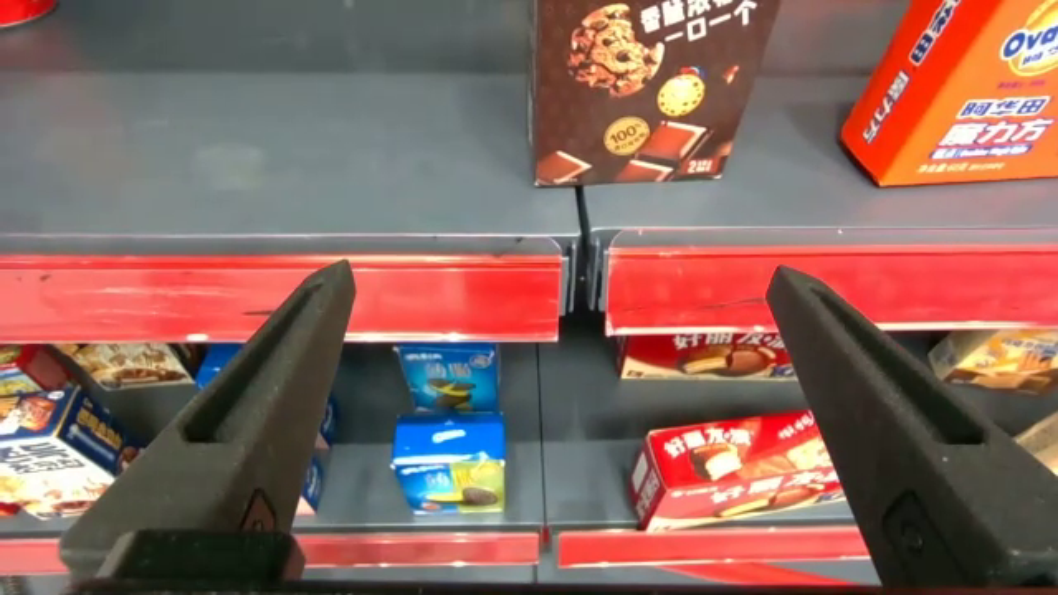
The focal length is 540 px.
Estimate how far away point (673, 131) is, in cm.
23.5
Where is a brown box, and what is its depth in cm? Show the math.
Position in the image: (645, 68)
Edges: (533, 92), (749, 92)
Span in the image = 749 − 533 = 216 px
Actual span ≈ 9.0 cm
Distance = focal length × actual span / span in the image = 540 × 9.0 / 216 = 22.5 cm
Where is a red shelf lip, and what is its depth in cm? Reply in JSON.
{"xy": [465, 296], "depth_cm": 24.0}
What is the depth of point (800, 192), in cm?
25.3
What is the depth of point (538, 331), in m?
0.250
